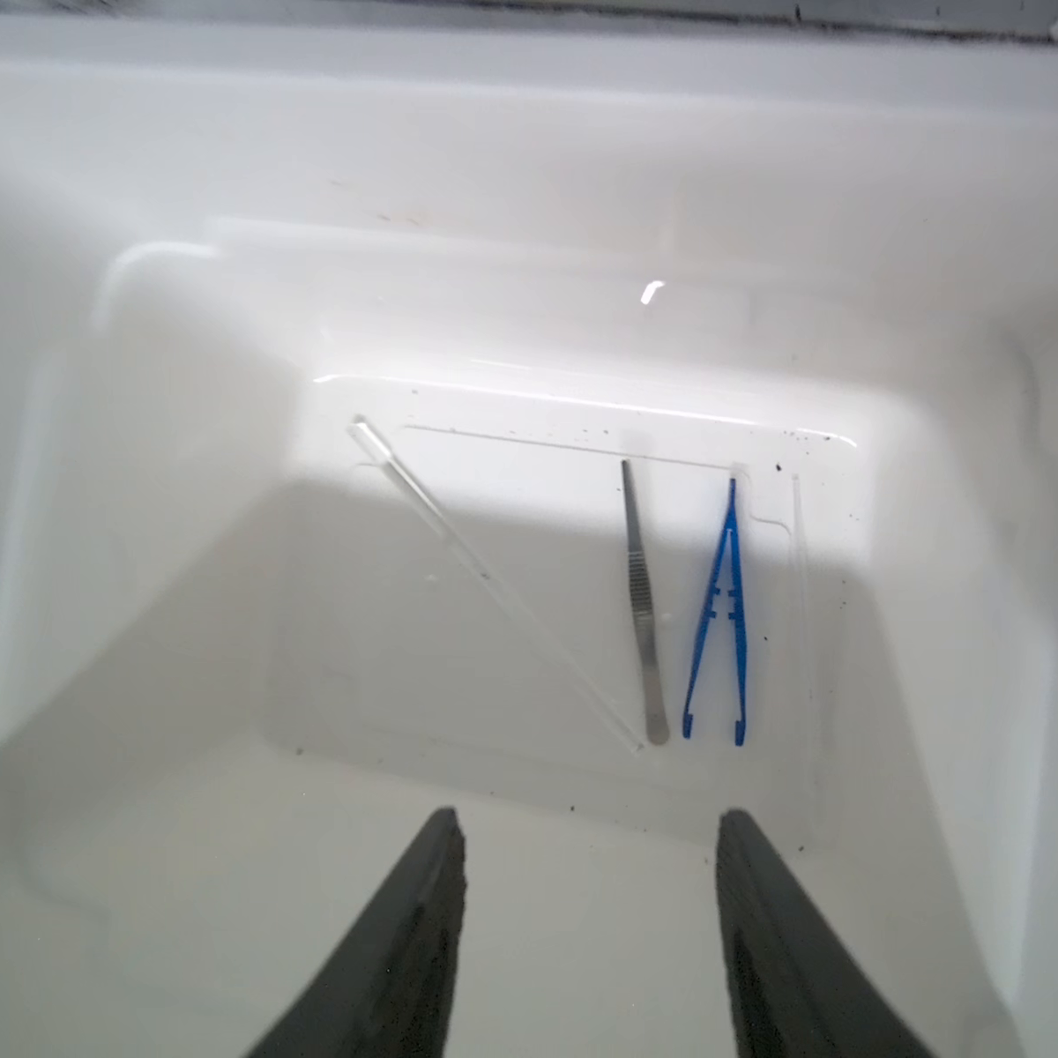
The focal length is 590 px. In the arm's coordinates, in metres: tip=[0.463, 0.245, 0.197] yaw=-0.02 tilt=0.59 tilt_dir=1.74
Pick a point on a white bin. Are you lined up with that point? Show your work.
White bin: at (0, 230)
Where the gripper would land: (635, 669)
Offset right in the image ≈ -0.171 m
Offset up in the image ≈ 0.132 m
Image right, in the arm's axes = (cos(yaw), sin(yaw)) = (cos(-0.02), sin(-0.02)) = (1.000, -0.020)
Image up, in the arm's axes = (-sin(yaw), cos(yaw)) = (0.020, 1.000)
Move = offset right × image right + offset up × image up = -0.171 × (1.000, -0.020) + 0.132 × (0.020, 1.000) = (-0.168, 0.135) m
Goal = tip + move = (0.463, 0.245) + (-0.168, 0.135) = (0.295, 0.380) m
Length of the move = √((-0.168)² + 0.135²) = 0.216 m
Lined up (within 0.02 m)? 0.216 ≥ 0.02, so no
